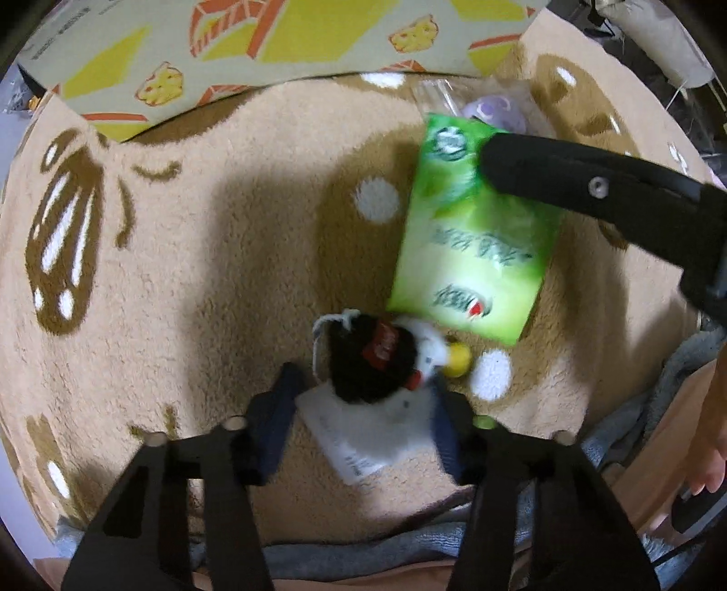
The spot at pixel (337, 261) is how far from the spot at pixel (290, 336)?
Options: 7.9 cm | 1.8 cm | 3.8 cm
3.8 cm
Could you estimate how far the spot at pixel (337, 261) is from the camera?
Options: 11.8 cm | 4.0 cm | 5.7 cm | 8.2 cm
11.8 cm
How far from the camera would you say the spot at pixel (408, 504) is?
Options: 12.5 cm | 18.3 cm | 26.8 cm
12.5 cm
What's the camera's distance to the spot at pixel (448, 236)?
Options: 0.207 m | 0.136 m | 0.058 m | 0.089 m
0.089 m
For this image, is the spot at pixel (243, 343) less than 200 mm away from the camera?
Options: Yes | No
Yes
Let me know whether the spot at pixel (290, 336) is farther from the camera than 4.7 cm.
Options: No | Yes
Yes
